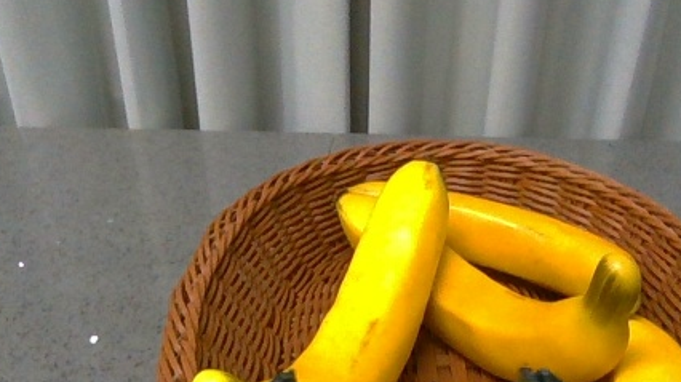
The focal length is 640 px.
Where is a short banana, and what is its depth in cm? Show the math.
Position in the image: (542, 250)
Opposite edges: (527, 278), (548, 216)
Apparent size = sqrt((548 - 527)**2 + (278 - 216)**2) = 65 px
True size ~ 3.8 cm
Distance = focal length * true size / apparent size = 640 * 3.8 / 65 = 37.4 cm
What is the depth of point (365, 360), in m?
0.269
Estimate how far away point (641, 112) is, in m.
0.636
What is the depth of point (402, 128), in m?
0.664
